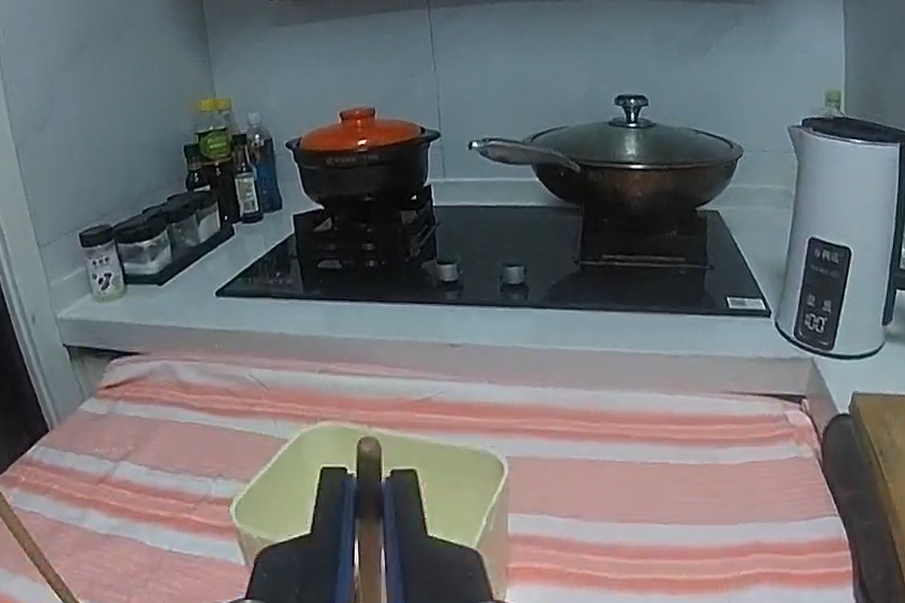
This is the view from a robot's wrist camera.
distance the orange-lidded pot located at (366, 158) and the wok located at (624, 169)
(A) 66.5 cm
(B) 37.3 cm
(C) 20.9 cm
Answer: (B) 37.3 cm
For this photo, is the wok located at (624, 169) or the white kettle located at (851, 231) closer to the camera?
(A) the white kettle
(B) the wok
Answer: (A) the white kettle
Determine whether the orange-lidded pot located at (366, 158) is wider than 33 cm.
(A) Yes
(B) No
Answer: (B) No
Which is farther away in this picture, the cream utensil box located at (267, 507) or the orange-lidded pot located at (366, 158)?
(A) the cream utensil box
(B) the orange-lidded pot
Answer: (B) the orange-lidded pot
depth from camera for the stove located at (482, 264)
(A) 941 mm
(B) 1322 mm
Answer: (A) 941 mm
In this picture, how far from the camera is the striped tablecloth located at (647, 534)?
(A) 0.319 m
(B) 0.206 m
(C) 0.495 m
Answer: (C) 0.495 m
